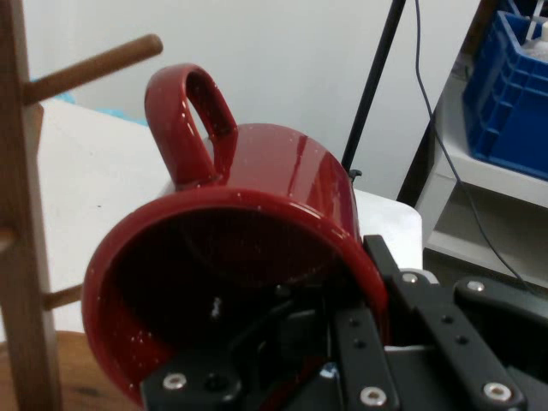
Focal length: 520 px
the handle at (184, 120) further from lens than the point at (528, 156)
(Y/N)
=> N
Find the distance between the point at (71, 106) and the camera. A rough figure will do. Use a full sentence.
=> In this image, the depth of the point at (71, 106) is roughly 76 centimeters.
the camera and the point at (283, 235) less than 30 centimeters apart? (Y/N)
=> Y
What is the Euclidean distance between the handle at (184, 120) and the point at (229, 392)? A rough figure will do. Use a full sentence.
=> A straight line from the handle at (184, 120) to the point at (229, 392) would be 7 centimeters long.
